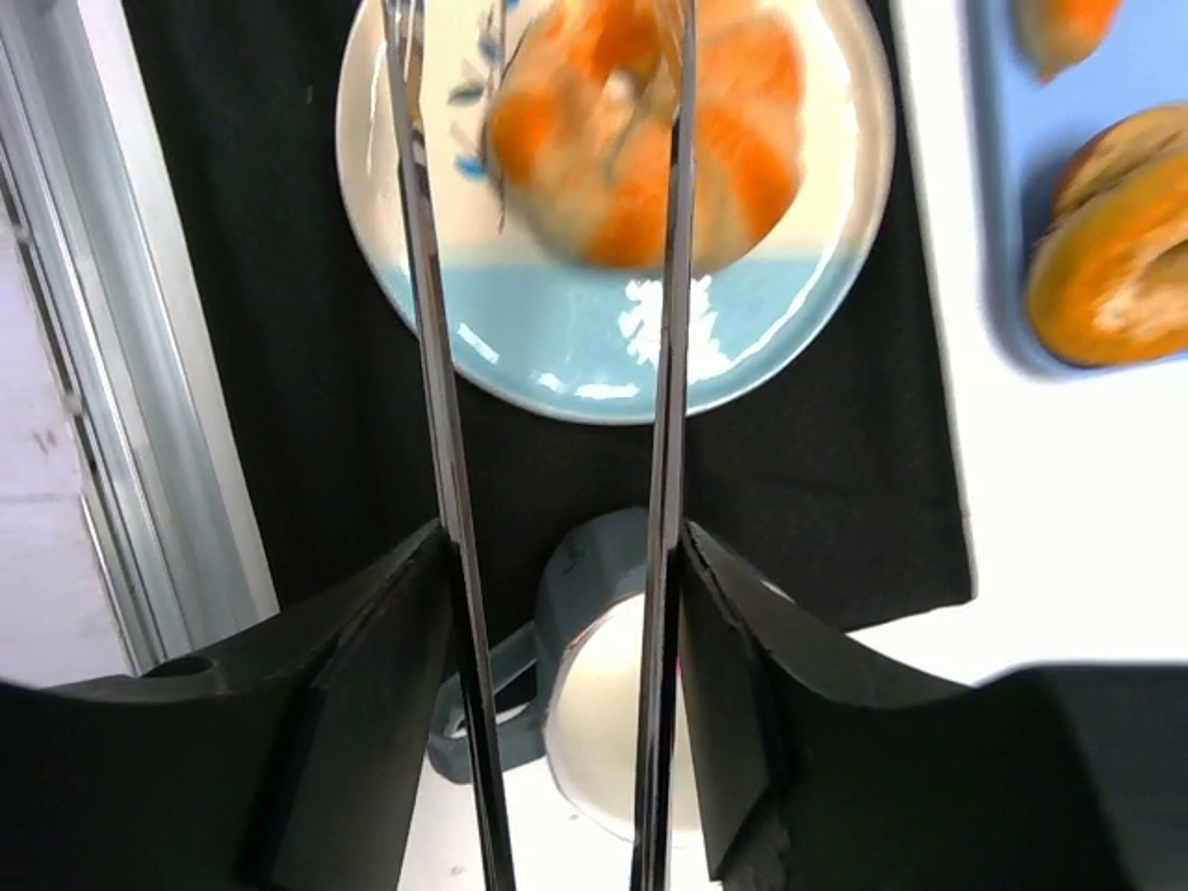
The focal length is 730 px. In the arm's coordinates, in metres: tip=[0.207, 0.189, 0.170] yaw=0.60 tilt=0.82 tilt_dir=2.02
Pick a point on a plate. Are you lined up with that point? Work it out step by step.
Plate: at (554, 335)
Going straight down, the gripper lands at: (518, 470)
Error right in the picture ≈ 0.012 m
Error up in the picture ≈ 0.053 m
Picture right, in the arm's axes = (cos(yaw), sin(yaw)) = (cos(0.60), sin(0.60)) = (0.825, 0.565)
Picture up, in the arm's axes = (-sin(yaw), cos(yaw)) = (-0.565, 0.825)
Move = error right · picture right + error up · picture up = 0.012 · (0.825, 0.565) + 0.053 · (-0.565, 0.825) = (-0.020, 0.051) m
Goal = tip + move = (0.207, 0.189) + (-0.020, 0.051) = (0.187, 0.240) m
Distance to move = √((-0.020)² + 0.051²) = 0.055 m
Lined up (within 0.02 m)? 0.055 ≥ 0.02, so no
